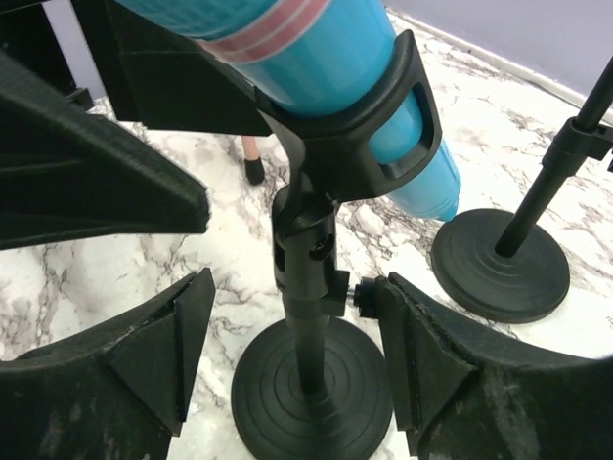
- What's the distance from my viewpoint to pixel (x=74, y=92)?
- 6.7 inches.
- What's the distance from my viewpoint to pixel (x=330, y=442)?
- 9.4 inches.
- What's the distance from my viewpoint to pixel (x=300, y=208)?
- 4.8 inches.
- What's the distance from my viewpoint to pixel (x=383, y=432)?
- 9.6 inches.
